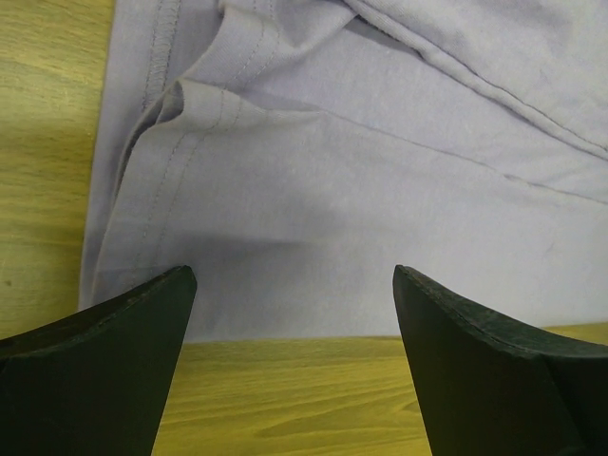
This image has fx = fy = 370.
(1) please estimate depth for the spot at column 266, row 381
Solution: Approximately 180 mm.
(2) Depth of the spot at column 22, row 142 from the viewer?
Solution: Approximately 119 mm.
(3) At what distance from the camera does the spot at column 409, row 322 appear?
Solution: Approximately 128 mm.
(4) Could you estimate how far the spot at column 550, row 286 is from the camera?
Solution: Approximately 273 mm.
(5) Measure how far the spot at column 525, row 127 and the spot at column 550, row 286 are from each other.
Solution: Approximately 124 mm.
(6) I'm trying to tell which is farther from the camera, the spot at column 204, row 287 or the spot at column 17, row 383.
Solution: The spot at column 204, row 287.
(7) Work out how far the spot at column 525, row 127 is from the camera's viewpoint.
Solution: Approximately 224 mm.
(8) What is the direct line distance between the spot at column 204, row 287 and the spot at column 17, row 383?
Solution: Approximately 96 mm.
